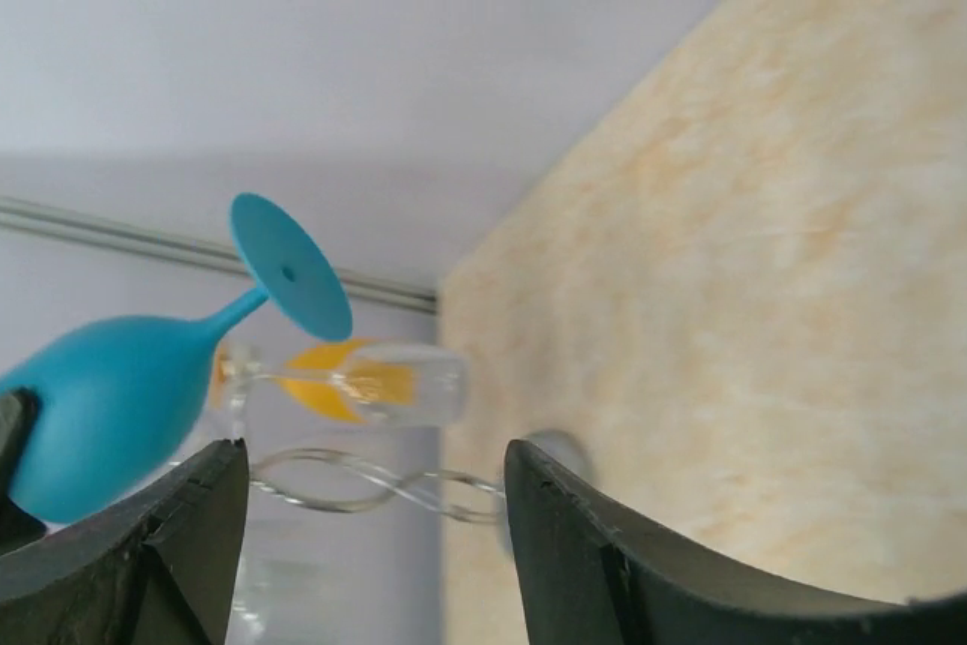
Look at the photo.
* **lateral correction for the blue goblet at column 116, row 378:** left
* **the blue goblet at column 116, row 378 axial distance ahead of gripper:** 98 mm
